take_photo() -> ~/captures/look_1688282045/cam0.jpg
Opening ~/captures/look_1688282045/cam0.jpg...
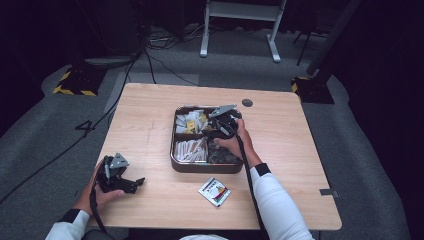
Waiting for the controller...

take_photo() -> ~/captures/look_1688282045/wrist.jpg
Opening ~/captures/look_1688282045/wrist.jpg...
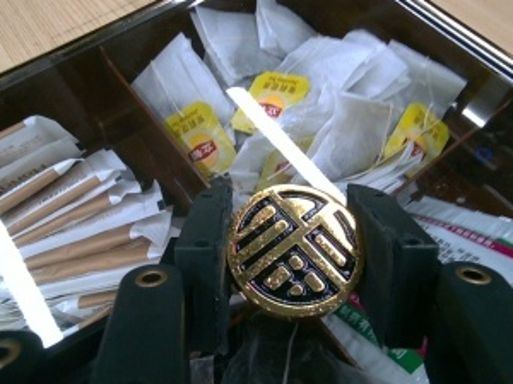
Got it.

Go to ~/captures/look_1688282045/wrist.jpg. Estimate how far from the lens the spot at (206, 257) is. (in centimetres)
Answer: 7.1
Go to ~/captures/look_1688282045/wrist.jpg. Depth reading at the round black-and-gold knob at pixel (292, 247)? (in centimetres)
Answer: 8.6
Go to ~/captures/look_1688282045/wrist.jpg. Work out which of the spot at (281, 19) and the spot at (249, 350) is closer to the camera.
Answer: spot at (249, 350)
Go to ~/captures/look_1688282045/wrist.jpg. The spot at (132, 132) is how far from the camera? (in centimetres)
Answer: 19.0
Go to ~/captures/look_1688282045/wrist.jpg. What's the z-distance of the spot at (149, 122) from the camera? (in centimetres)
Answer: 15.5
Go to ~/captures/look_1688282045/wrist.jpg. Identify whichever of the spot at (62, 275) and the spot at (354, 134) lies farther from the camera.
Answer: spot at (354, 134)
